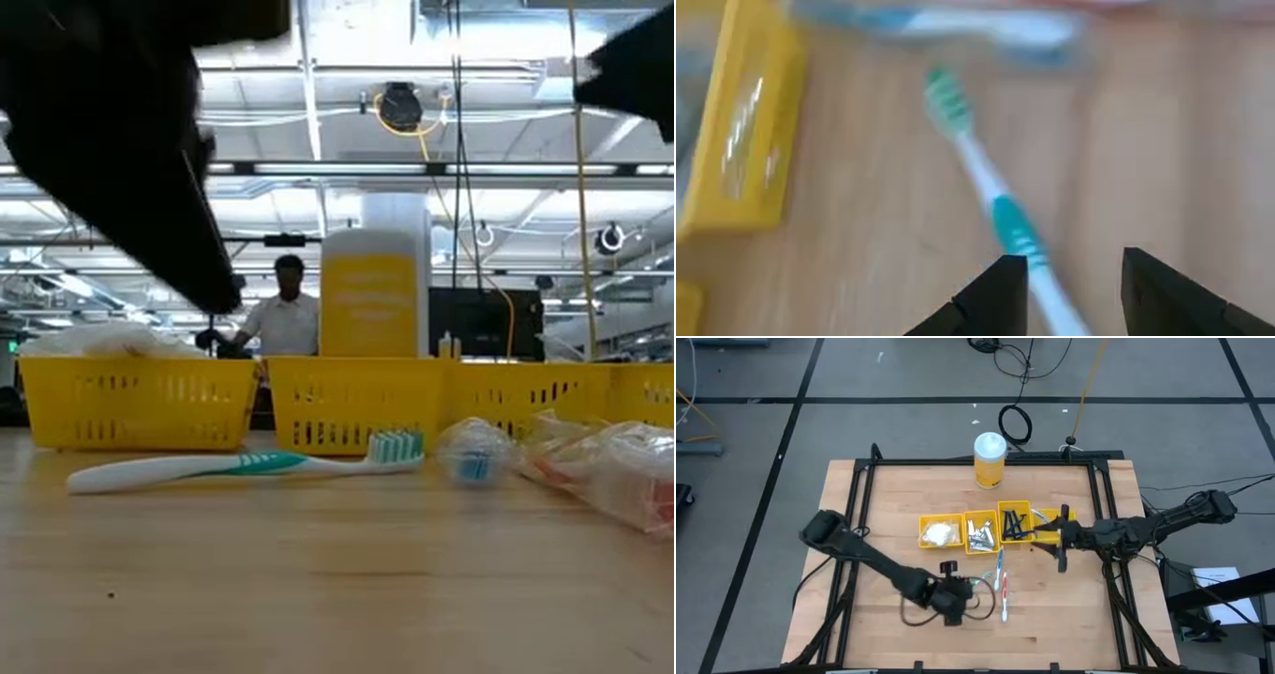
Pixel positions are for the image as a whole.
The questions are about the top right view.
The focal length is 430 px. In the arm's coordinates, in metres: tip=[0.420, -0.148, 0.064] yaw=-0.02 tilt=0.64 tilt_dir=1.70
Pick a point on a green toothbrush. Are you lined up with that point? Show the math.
Green toothbrush: pixel (1001, 215)
Going straight down, the gripper lands at: (1077, 282)
Gap right in the image ~ -0.031 m
Gap up in the image ~ 0.027 m
Image right, in the arm's axes = (cos(yaw), sin(yaw)) = (cos(-0.02), sin(-0.02)) = (1.000, -0.020)
Image up, in the arm's axes = (-sin(yaw), cos(yaw)) = (0.020, 1.000)
Move = gap right * image right + gap up * image up = -0.031 * (1.000, -0.020) + 0.027 * (0.020, 1.000) = (-0.030, 0.028) m
Goal = tip + move = (0.420, -0.148) + (-0.030, 0.028) = (0.390, -0.120) m
Length of the move = sqrt((-0.030)**2 + 0.028**2) = 0.041 m
Lined up (within 0.02 m)? 0.041 >= 0.02, so no
